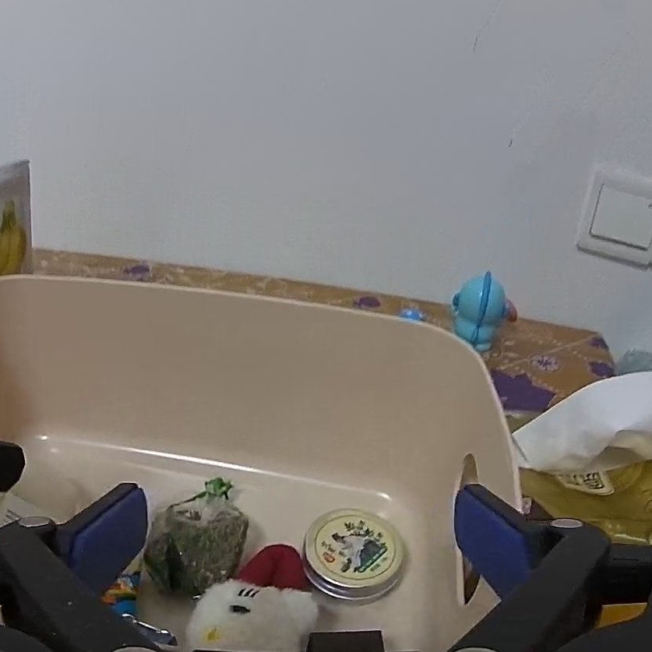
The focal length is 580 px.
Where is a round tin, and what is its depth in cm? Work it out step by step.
Position in the image: (354, 555)
Edge pixels: (302, 555), (405, 555)
Size in the image = 405 - 302 = 103 px
True size ≈ 5.3 cm
Distance = focal length * true size / size in the image = 580 * 5.3 / 103 = 29.8 cm
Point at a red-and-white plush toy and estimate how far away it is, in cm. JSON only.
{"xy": [256, 606], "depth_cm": 22.7}
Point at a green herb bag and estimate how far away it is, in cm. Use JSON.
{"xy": [198, 544], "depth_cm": 27.3}
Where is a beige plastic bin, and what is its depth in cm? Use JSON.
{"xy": [190, 310], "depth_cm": 31.6}
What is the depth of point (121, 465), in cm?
35.1
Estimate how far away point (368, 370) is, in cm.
31.7
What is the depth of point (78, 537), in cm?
10.0
